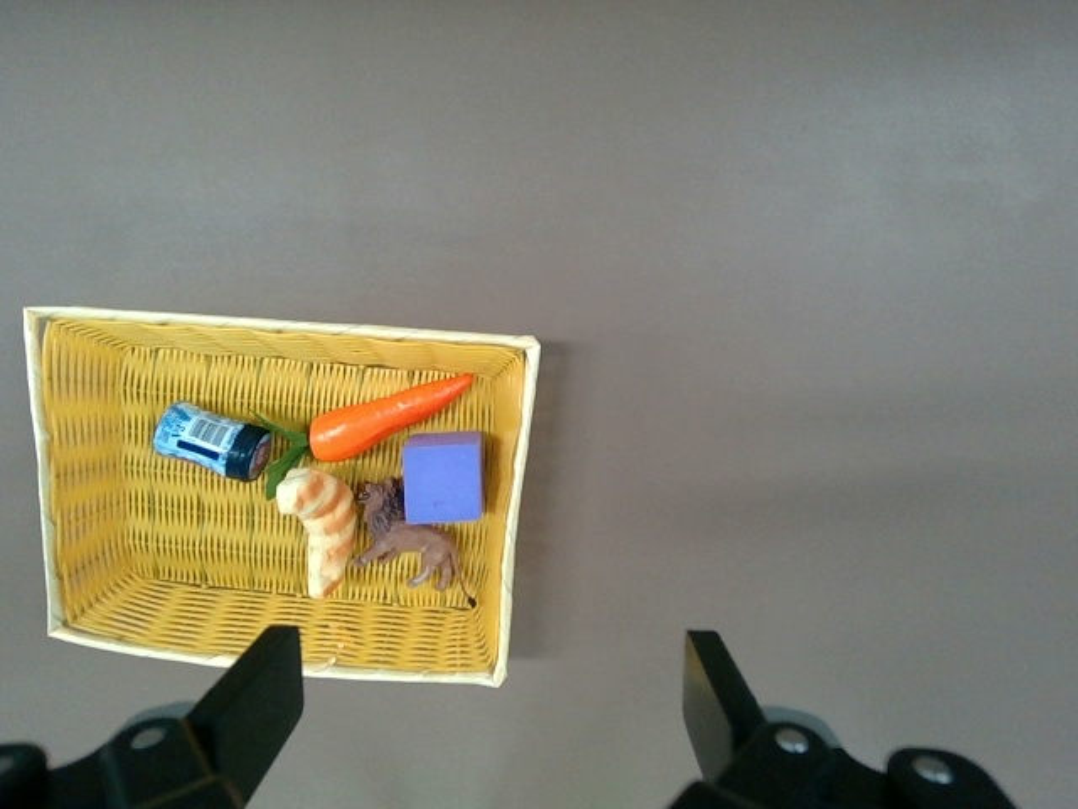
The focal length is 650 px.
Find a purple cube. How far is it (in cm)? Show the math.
Pixel: (443, 462)
Opposite edges: (442, 433), (442, 521)
Apparent size = 521 - 433 = 88 px
Physical size: about 6.9 cm
Distance from the camera = focal length * physical size / apparent size = 650 * 6.9 / 88 = 51.0 cm
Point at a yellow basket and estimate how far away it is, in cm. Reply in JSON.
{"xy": [174, 560], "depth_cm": 59.0}
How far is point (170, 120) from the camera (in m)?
0.524
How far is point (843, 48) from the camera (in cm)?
50.8
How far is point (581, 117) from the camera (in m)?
0.520
